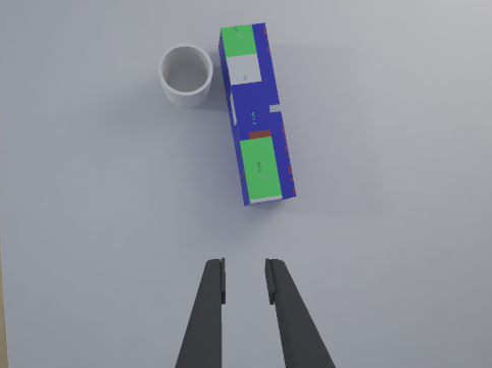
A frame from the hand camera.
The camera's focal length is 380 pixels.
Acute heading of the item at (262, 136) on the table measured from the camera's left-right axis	81 degrees
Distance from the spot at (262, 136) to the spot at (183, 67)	14.6 centimeters
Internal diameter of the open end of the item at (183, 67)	5.6 centimeters
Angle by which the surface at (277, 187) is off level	0 degrees
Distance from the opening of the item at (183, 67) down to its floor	4.9 centimeters
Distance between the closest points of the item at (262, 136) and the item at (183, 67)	1.7 centimeters
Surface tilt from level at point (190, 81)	0 degrees
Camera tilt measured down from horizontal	80 degrees
